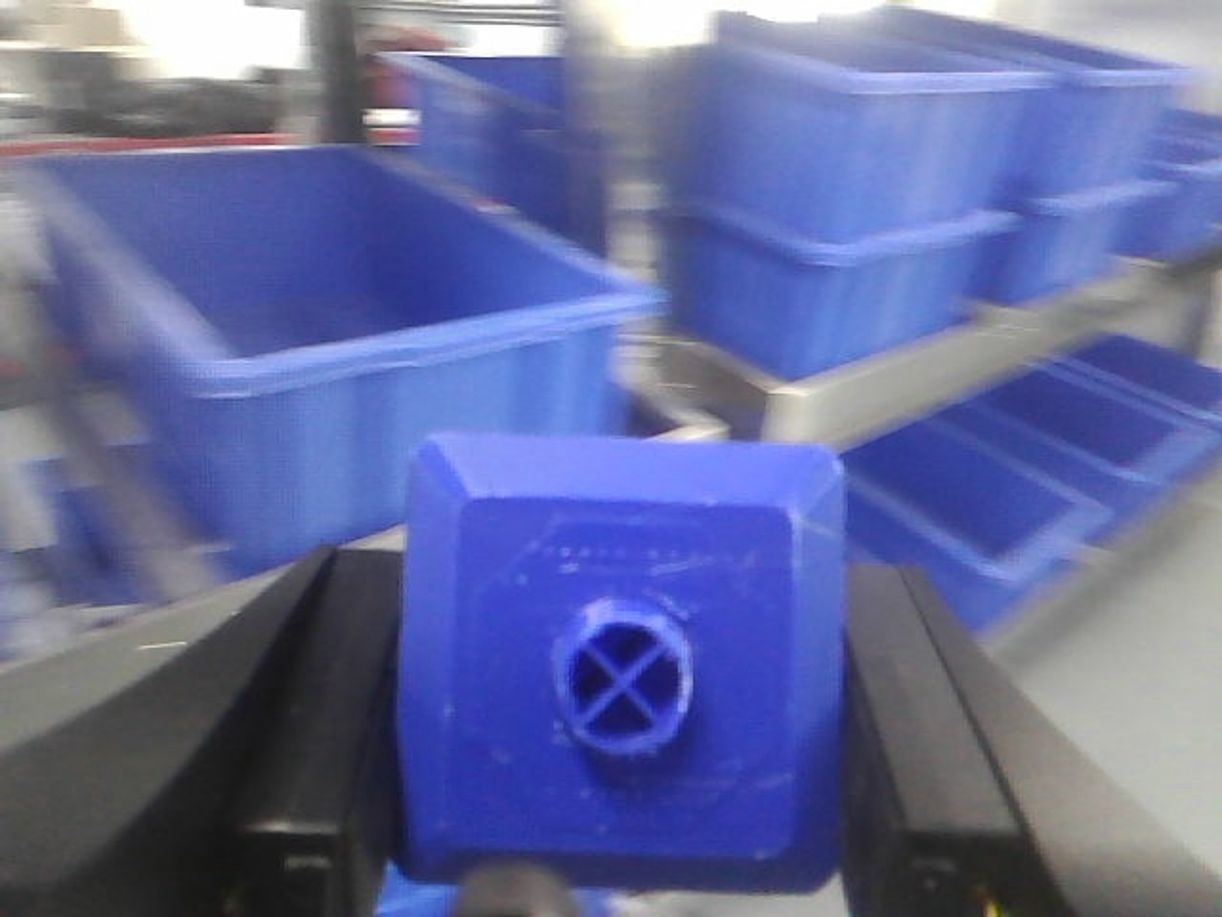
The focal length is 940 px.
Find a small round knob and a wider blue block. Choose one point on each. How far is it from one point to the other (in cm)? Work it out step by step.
Small round knob: pixel (623, 677), depth ~ 9.2 cm
Wider blue block: pixel (573, 554), depth ~ 9.3 cm
Gap across the image ~ 1.3 cm
Depth gap = 9.3 - 9.2 = 0.1 cm
Distance = sqrt(gap across the image**2 + depth gap**2) = sqrt(1.3**2 + 0.1**2) = 1.3 cm
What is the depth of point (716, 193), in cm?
98.1
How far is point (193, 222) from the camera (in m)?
1.038
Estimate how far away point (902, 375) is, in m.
1.115
